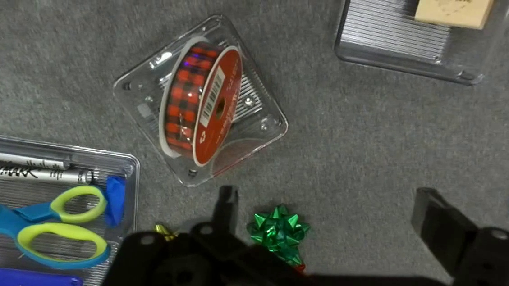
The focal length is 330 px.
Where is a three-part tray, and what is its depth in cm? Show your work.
Pixel: (386, 34)
Edge pixels: (335, 42), (497, 42)
Apparent size = 497 - 335 = 162 px
True size ≈ 15.3 cm
Depth = focal length * true size / apparent size = 330 * 15.3 / 162 = 31.2 cm
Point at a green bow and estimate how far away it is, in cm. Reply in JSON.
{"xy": [278, 227], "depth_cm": 35.1}
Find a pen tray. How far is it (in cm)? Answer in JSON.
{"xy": [132, 193], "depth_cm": 34.8}
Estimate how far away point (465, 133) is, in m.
0.348
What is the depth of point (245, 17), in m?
0.298
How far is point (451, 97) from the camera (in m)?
0.333
